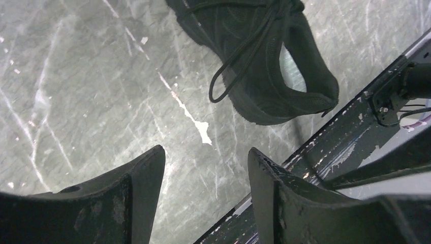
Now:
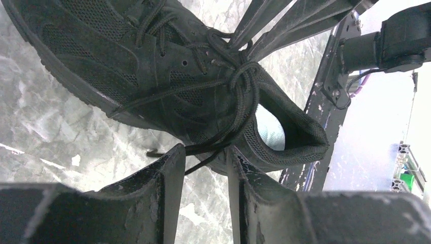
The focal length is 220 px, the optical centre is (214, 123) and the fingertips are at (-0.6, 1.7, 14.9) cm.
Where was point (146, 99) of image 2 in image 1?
[208, 4]
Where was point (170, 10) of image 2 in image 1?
out of view
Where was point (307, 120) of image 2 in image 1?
[327, 75]
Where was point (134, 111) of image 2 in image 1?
[196, 15]
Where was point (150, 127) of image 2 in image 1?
[202, 42]
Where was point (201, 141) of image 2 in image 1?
[233, 54]
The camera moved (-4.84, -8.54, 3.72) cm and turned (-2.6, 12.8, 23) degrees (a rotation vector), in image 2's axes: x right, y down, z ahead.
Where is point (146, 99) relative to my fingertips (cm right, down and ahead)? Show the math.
Match in image 1: (208, 4)
Lens distortion: small
Corrected for the turn = (208, 4) rotated by (2.6, -12.8, -23) degrees = (105, 7)
Shift in y = 7 - 99 = -92 px
Pixels from centre = 7 - 123 = -116 px
Depth = (focal length × move down - pixels from centre × move ahead) / shift = (220 × (-8.54) - (-116) × 3.72) / (-92) = (-1878.8 - (-431.52)) / (-92) = -1447.28 / (-92) = 15.7 cm
Right of the camera = (x - centre x) × depth / focal length = (146 - 214) × 15.7 / 220 = -4.9 cm
Down from the camera = (y - centre y) × depth / focal length = (99 - 123) × 15.7 / 220 = -1.7 cm
From the fingertips = (right, down, depth) - fingertips = (-4.9, -1.7, 15.7) - (-0.6, 1.7, 14.9) = (-4.3, -3.4, 0.8) cm
Would the fingertips close on that exact spot? no
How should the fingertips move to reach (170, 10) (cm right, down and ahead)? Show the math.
Match in image 1: out of view, so can't triangulate
Depth ≈ 14.6 cm
Right of the camera = (x - centre x) × depth / focal length = (170 - 214) × 14.6 / 220 = -2.9 cm
Down from the camera = (y - centre y) × depth / focal length = (10 - 123) × 14.6 / 220 = -7.5 cm
From the fingertips = (right, down, depth) - fingertips = (-2.9, -7.5, 14.6) - (-0.6, 1.7, 14.9) = (-2.3, -9.2, -0.3) cm
Would the fingertips close on that exact spot? no
